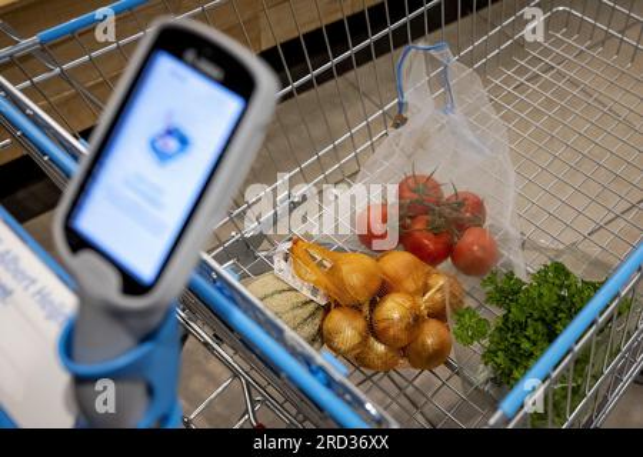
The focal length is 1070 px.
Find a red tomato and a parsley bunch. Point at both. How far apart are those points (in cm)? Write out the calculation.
Red tomato: at (475, 252), depth ≈ 141.2 cm
Parsley bunch: at (523, 317), depth ≈ 131.5 cm
Difference across the image ≈ 9.2 cm
Depth difference = 141.2 - 131.5 = 9.7 cm
Distance = √(difference across the image² + depth difference²) = √(9.2² + 9.7²) = 13.4 cm
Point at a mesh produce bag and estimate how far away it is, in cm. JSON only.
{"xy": [443, 149], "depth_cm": 150.2}
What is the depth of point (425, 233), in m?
1.440
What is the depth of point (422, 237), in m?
1.439
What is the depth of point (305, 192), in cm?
157.2
